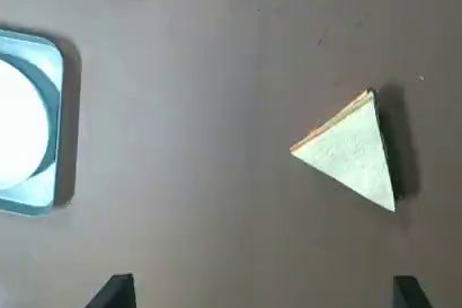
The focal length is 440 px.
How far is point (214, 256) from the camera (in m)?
0.61
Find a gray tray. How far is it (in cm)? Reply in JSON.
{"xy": [30, 53], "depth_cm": 56.9}
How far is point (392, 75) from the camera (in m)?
0.54
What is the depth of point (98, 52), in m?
0.57
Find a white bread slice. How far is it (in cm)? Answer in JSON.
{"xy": [346, 148], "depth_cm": 51.8}
